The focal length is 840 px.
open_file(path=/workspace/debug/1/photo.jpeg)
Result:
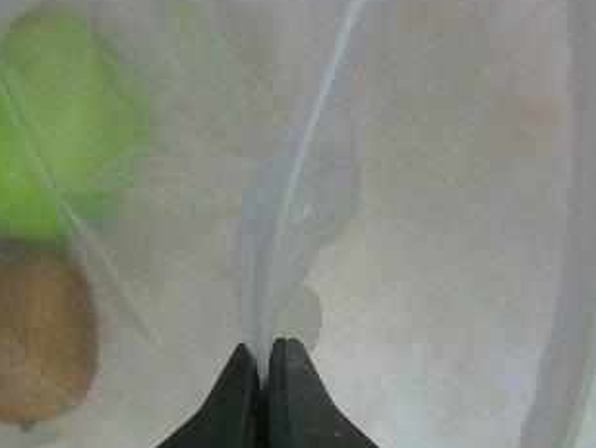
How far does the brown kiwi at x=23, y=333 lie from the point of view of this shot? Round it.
The distance between the lens and the brown kiwi at x=23, y=333 is 12 inches.

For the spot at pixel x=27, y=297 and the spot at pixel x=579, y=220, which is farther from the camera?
Checking the spot at pixel x=27, y=297 against the spot at pixel x=579, y=220, the farther from the camera turns out to be the spot at pixel x=579, y=220.

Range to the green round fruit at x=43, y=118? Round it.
The camera sees the green round fruit at x=43, y=118 at a depth of 11 inches.

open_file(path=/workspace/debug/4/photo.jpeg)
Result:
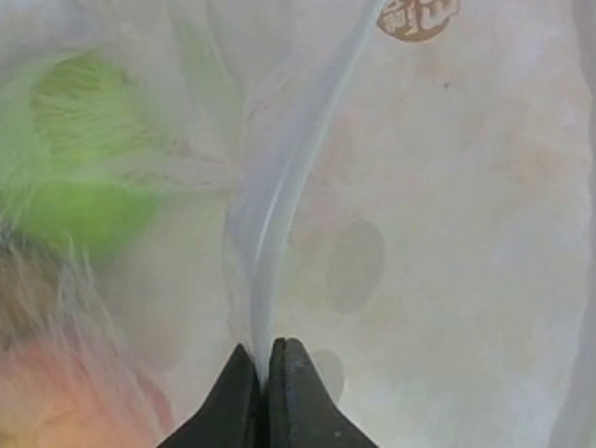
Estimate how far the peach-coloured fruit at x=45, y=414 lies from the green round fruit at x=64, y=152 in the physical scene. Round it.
The estimated distance from the peach-coloured fruit at x=45, y=414 to the green round fruit at x=64, y=152 is 4 inches.

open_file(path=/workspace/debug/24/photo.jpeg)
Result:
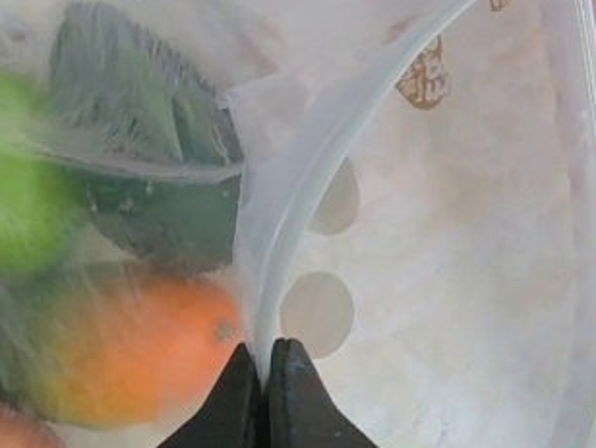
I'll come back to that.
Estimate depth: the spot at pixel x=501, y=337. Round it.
The depth of the spot at pixel x=501, y=337 is 18 inches.

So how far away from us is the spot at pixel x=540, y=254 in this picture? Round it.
In this image, the depth of the spot at pixel x=540, y=254 is roughly 19 inches.

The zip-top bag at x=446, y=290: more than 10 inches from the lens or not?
Yes

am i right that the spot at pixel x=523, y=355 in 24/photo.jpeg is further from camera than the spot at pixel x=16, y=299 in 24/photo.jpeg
Yes

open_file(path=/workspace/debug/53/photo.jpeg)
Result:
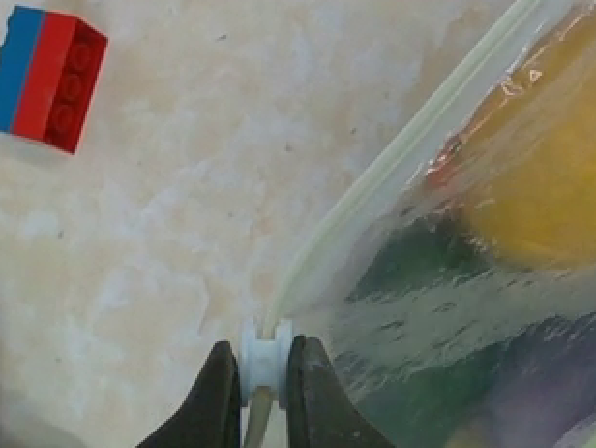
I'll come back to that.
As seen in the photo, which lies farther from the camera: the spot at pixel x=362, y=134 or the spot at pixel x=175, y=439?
Between the spot at pixel x=362, y=134 and the spot at pixel x=175, y=439, the more distant from the lens is the spot at pixel x=362, y=134.

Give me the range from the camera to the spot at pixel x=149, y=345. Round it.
The range from the camera to the spot at pixel x=149, y=345 is 16 inches.

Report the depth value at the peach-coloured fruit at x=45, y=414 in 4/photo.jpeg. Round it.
The distance from the camera to the peach-coloured fruit at x=45, y=414 in 4/photo.jpeg is 13 inches.

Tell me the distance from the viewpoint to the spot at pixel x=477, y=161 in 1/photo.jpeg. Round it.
The spot at pixel x=477, y=161 in 1/photo.jpeg sits 16 inches from the camera.

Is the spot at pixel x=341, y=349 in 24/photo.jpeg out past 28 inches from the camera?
No

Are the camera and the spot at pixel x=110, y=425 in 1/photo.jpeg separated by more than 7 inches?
Yes

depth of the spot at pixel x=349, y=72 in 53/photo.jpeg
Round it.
The estimated depth of the spot at pixel x=349, y=72 in 53/photo.jpeg from the camera is 16 inches.

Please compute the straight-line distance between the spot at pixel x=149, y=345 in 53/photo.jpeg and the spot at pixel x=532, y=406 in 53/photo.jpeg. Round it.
The 3D distance between the spot at pixel x=149, y=345 in 53/photo.jpeg and the spot at pixel x=532, y=406 in 53/photo.jpeg comes to 9 inches.

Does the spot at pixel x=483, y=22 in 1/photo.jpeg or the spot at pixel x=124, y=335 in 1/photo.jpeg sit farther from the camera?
Between the spot at pixel x=483, y=22 in 1/photo.jpeg and the spot at pixel x=124, y=335 in 1/photo.jpeg, the greater distance from the camera belongs to the spot at pixel x=483, y=22 in 1/photo.jpeg.

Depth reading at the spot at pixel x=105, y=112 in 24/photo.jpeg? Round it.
The distance from the camera to the spot at pixel x=105, y=112 in 24/photo.jpeg is 11 inches.

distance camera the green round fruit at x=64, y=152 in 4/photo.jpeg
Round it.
Seen from the camera, the green round fruit at x=64, y=152 in 4/photo.jpeg lies at a depth of 13 inches.

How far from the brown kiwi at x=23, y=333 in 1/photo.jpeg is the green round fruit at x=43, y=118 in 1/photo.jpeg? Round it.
distance from the green round fruit at x=43, y=118 in 1/photo.jpeg to the brown kiwi at x=23, y=333 in 1/photo.jpeg is roughly 3 inches

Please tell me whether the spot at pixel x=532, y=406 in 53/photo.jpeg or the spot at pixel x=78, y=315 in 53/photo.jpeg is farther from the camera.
Comparing the spot at pixel x=78, y=315 in 53/photo.jpeg and the spot at pixel x=532, y=406 in 53/photo.jpeg, the more distant object is the spot at pixel x=78, y=315 in 53/photo.jpeg.

